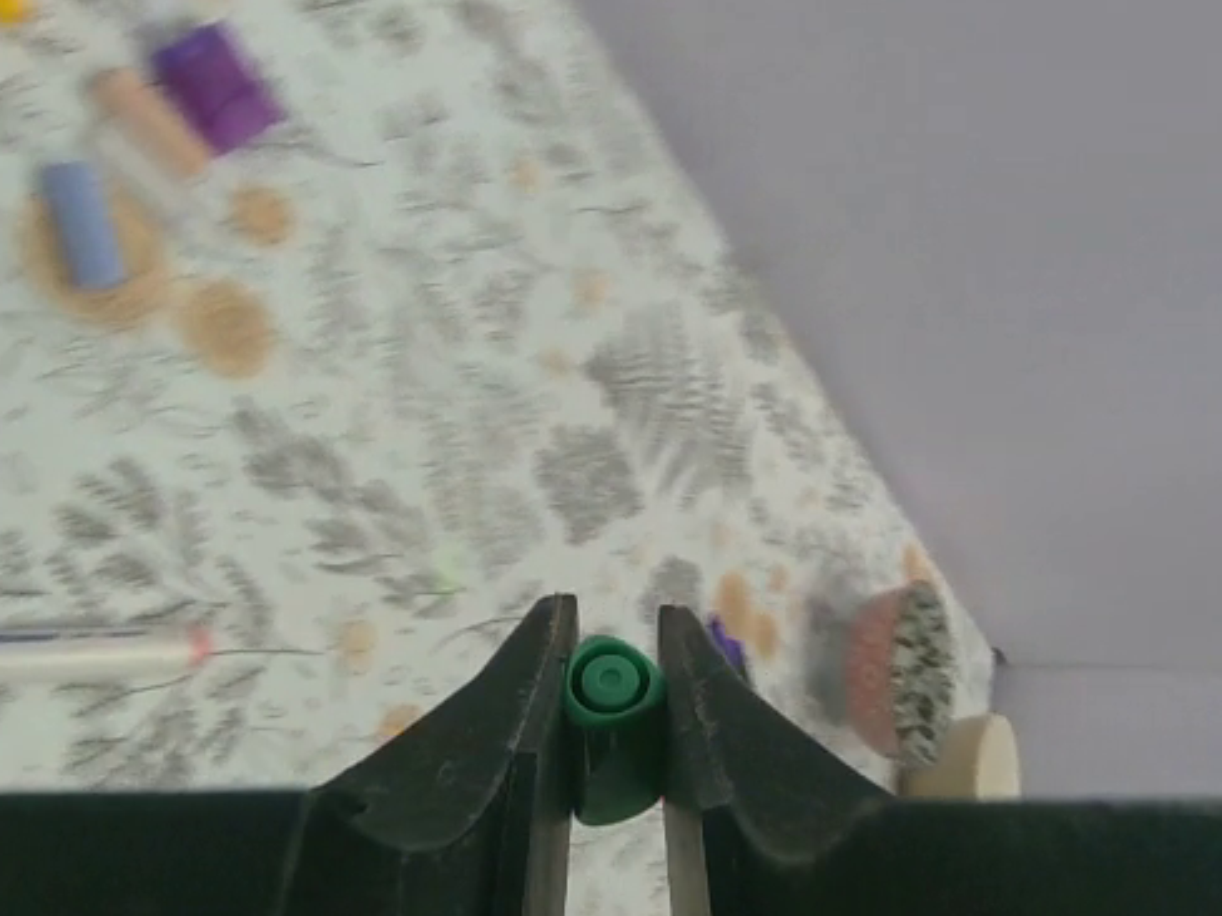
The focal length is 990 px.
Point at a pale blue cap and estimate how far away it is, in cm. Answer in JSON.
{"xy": [81, 222], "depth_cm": 24.3}
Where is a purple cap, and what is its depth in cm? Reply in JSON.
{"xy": [214, 86], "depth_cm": 27.2}
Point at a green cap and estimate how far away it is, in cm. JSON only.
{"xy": [613, 701], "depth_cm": 11.7}
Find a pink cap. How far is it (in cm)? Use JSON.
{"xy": [144, 119], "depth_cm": 26.0}
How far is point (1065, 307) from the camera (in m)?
0.544
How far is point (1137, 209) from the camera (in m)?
0.475
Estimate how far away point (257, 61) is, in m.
0.299
